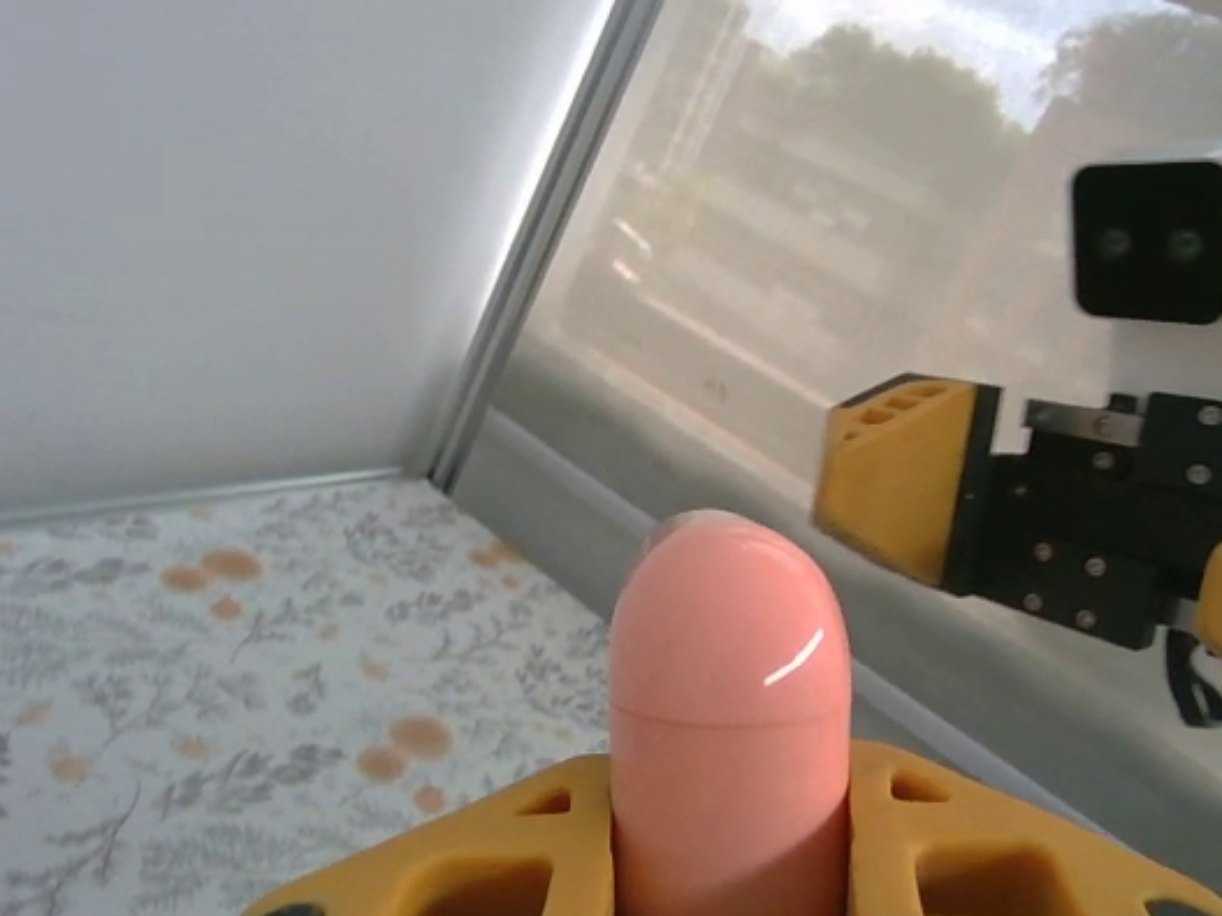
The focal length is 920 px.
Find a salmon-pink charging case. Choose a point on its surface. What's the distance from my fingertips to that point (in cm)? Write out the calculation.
Where the fingertips would meet: at (729, 802), depth: about 9.3 cm
Salmon-pink charging case: at (729, 680), depth: about 7.3 cm
Forward = object depth - fingertip depth = 7.3 - 9.3 = -2.0 cm
Right of the fingertips: about 0.0 cm
Down from the fingertips: about -1.8 cm
Total distance = sqrt(forward^2 + right^2 + down^2) = sqrt((-2.0)^2 + 0.0^2 + (-1.8)^2) = 2.7 cm
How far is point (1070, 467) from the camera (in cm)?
25.8
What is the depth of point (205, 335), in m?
0.699
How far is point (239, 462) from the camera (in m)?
0.796
